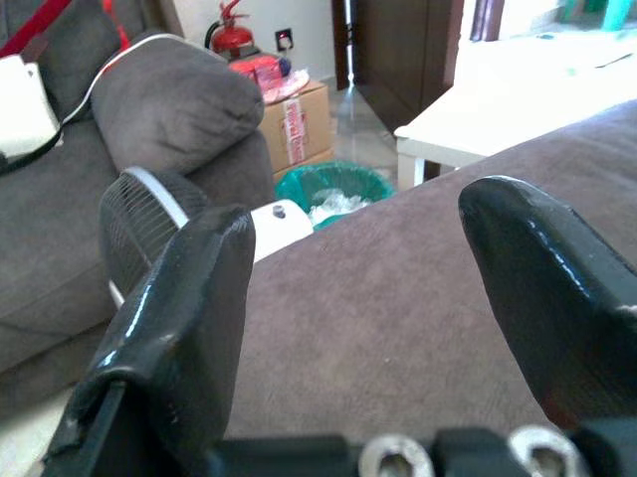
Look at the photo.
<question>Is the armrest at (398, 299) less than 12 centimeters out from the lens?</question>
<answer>no</answer>
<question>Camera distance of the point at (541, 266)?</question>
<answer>6.9 centimeters</answer>
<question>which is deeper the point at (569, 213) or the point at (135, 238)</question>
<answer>the point at (135, 238)</answer>
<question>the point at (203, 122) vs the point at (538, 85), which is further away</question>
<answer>the point at (538, 85)</answer>
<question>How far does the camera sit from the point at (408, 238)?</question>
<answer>30.7 centimeters</answer>
